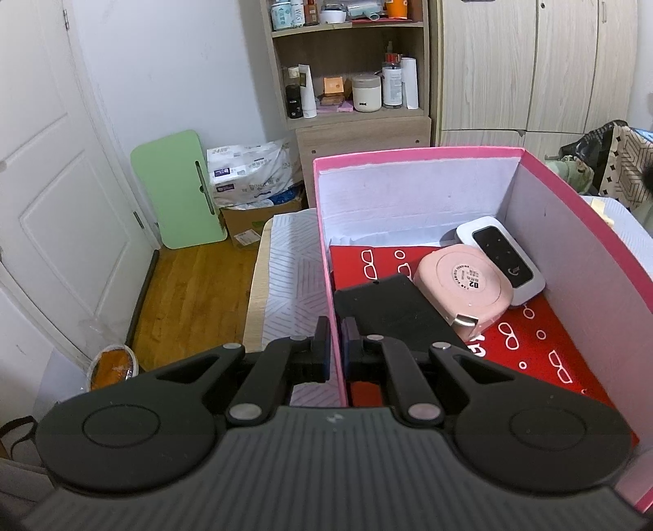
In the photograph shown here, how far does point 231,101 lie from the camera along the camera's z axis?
114.3cm

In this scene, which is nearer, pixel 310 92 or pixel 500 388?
pixel 500 388

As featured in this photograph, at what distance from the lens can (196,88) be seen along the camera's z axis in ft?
3.52

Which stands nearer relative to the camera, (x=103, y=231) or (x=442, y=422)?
(x=442, y=422)

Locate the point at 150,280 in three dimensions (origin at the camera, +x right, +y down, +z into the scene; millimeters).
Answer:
(-913, 147, 1349)

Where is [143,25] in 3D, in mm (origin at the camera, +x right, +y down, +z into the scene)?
(-771, -929, 808)

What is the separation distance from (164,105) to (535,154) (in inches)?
63.35

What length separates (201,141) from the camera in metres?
1.25

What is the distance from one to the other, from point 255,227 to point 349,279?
1.15 m

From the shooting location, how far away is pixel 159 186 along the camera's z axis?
1.30 meters

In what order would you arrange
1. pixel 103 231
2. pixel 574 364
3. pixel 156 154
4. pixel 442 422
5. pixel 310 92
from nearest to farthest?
pixel 442 422 → pixel 574 364 → pixel 310 92 → pixel 103 231 → pixel 156 154

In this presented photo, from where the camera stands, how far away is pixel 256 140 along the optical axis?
128.5 cm

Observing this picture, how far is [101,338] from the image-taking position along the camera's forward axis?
2.992 feet

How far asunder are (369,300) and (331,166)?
0.12 m

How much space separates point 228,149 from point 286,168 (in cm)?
25.0

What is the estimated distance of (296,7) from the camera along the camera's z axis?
0.71 m

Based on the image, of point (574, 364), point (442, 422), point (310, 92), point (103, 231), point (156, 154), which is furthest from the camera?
point (156, 154)

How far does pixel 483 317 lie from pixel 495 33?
1.00 meters

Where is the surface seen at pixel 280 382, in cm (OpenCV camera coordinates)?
(-1.3, 3.3, 7.1)

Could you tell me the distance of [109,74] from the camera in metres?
0.91

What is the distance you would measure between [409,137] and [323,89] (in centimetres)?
35.6

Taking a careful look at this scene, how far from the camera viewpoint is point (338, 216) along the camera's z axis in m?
0.28

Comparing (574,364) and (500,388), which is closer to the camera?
(500,388)
